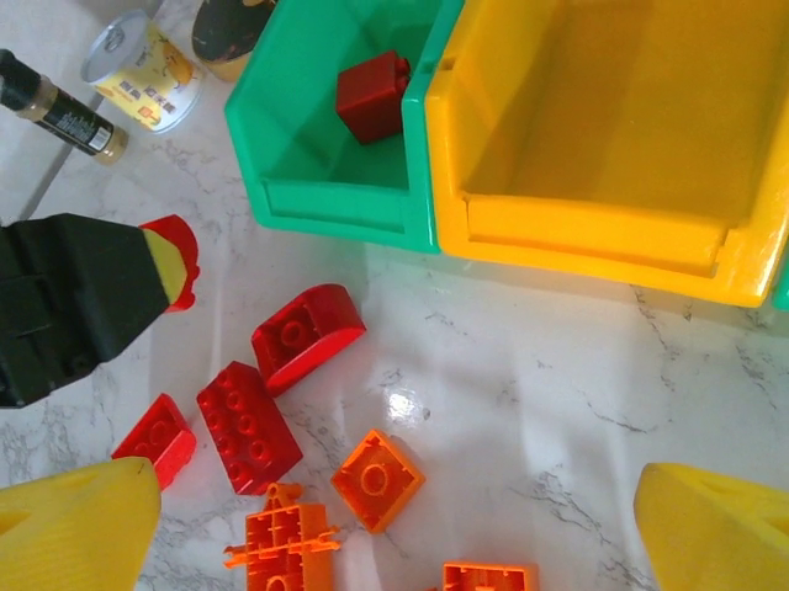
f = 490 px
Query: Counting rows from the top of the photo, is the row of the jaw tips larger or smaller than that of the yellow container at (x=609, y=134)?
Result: The row number is larger for the jaw tips.
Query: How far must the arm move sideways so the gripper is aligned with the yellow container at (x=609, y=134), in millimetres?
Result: Taken left-right from the claw, the yellow container at (x=609, y=134) is located 99 millimetres to the right.
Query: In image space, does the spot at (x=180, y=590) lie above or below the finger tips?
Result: In the image, the spot at (x=180, y=590) is below the finger tips.
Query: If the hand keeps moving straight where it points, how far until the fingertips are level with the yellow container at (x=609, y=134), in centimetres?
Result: The yellow container at (x=609, y=134) lies ahead of the gripper tips, along the gripper axis, by 17.1 centimetres.
